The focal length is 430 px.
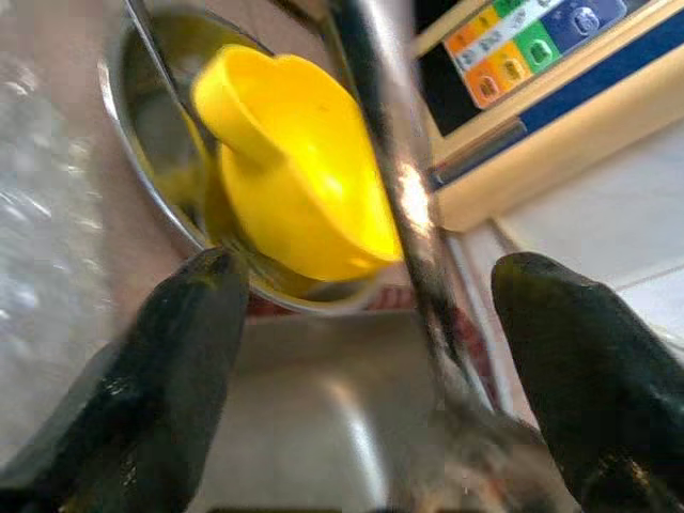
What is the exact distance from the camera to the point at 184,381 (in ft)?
0.216

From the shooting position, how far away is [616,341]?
0.208ft

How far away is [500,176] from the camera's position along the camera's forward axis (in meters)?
0.309

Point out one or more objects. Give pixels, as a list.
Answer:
- thin metal utensil handle (397,182)

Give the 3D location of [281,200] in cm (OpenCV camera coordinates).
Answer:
(-2.3, -1.9, 16.6)

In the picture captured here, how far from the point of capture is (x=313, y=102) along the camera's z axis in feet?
0.739

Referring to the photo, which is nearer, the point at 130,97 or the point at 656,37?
the point at 130,97

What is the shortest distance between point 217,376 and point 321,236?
0.100 meters

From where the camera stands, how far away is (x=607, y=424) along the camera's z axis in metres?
0.063

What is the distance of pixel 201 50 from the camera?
0.212 m

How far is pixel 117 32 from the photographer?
0.506 feet

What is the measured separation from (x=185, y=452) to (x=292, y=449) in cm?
33.6

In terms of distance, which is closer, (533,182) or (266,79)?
(266,79)

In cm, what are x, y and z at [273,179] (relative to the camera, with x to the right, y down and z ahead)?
(-2.6, -2.7, 16.1)

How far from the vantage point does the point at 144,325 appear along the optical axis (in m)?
0.065

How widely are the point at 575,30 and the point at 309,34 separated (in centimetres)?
22.1

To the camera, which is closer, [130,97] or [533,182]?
[130,97]
